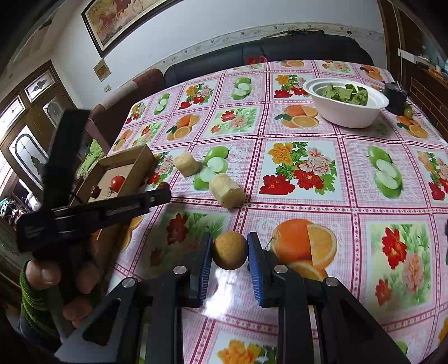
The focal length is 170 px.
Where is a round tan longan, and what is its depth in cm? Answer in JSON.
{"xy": [230, 250], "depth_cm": 10.6}
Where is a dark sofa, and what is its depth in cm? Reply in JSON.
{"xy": [280, 53], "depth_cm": 91.7}
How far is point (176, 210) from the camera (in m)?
0.221
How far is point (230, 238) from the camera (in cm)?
11.1
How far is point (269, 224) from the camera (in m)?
0.170
